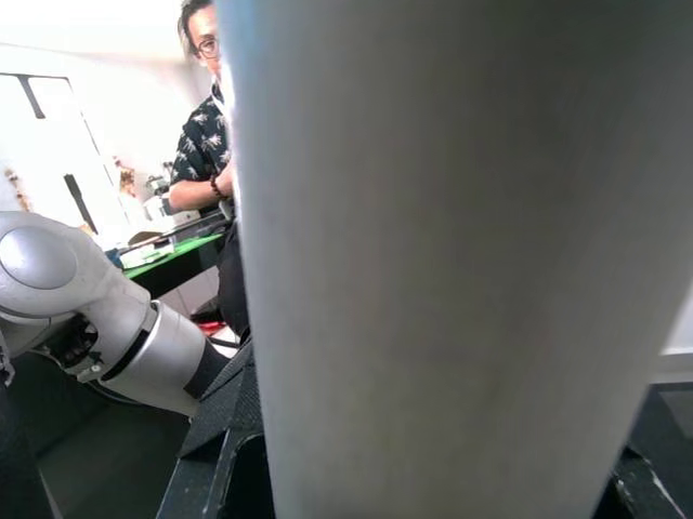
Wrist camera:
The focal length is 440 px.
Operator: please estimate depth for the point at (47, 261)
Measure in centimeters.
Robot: 23.2 cm
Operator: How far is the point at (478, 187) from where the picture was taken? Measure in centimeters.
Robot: 4.1 cm
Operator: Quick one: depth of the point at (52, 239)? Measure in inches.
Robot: 9.4 in
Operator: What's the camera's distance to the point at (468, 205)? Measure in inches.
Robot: 1.6 in
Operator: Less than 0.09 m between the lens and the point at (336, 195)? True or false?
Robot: true
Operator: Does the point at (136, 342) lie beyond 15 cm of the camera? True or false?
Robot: true
